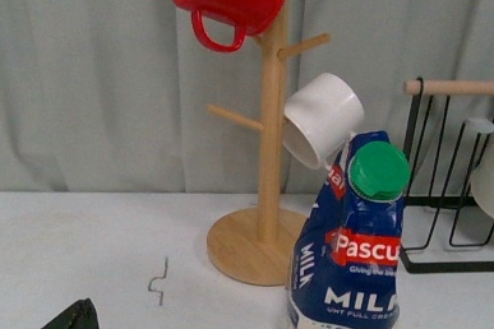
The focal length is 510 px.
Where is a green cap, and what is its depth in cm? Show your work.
Pixel: (379, 167)
Edge pixels: (353, 162), (407, 180)
Apparent span = √((407 − 353)² + (180 − 162)²) = 57 px
Actual span ≈ 2.9 cm
Distance = focal length × actual span ÷ apparent span = 510 × 2.9 ÷ 57 = 25.9 cm
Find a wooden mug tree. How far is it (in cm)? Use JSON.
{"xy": [252, 241], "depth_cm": 52.7}
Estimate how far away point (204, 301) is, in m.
0.470
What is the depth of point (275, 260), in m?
0.503
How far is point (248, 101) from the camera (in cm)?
54.2
